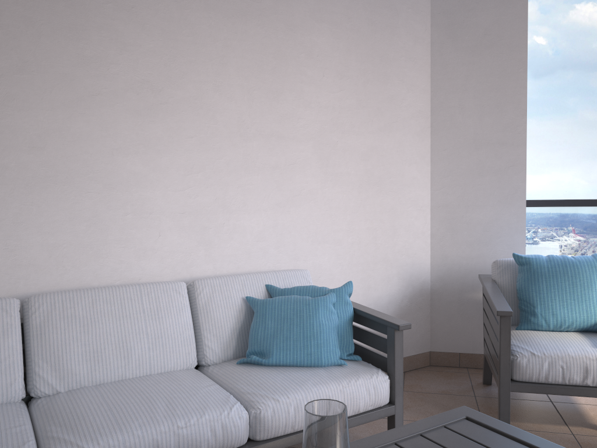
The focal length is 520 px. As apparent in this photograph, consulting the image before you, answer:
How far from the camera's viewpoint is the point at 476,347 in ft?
11.1

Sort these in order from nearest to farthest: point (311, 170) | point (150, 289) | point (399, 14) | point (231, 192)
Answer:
1. point (150, 289)
2. point (231, 192)
3. point (311, 170)
4. point (399, 14)

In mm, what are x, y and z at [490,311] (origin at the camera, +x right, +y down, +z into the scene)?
(1038, 472, 2802)

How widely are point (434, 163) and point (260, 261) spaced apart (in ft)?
4.61

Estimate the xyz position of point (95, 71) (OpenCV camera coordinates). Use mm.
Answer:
(-898, -675, 2290)

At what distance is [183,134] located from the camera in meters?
2.51

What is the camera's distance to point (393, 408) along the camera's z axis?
2.20 meters

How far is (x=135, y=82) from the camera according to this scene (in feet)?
7.82

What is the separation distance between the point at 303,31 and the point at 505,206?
167cm

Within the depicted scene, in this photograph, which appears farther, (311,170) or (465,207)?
(465,207)

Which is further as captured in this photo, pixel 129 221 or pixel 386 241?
pixel 386 241

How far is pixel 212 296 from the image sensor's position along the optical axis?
2.38 m

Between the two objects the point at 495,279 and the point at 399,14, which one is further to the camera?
the point at 399,14

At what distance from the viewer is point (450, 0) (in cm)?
332

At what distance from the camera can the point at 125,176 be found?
7.78 ft

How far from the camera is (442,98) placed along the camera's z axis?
11.0 feet

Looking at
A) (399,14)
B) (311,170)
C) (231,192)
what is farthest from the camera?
(399,14)

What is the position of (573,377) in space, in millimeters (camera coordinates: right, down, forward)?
(1269, 706, 2386)

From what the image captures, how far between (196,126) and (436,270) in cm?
185

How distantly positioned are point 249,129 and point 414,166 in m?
1.19

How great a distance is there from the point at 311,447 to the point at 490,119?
9.47 ft

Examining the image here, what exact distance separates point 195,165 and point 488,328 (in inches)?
71.4

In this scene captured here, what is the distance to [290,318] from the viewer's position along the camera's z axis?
2.27 m
